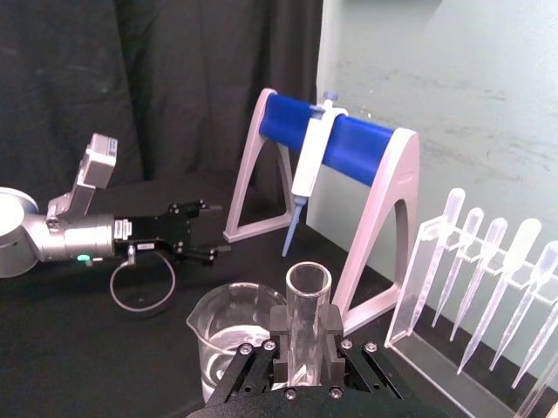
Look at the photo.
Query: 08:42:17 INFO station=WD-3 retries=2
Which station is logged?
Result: The logged station is WD-3.
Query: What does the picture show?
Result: A gripper holds a clear cylinder near a beaker, with a pipette on a stand, a rack of plastic droppers and another robot arm around a black surface.
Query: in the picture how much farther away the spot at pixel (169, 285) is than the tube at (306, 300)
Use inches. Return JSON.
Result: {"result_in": 15.5}
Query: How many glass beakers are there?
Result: There is one glass beaker.
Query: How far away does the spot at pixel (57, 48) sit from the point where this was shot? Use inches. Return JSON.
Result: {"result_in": 25.4}
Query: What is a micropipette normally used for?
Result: Measuring and transferring small liquid volumes
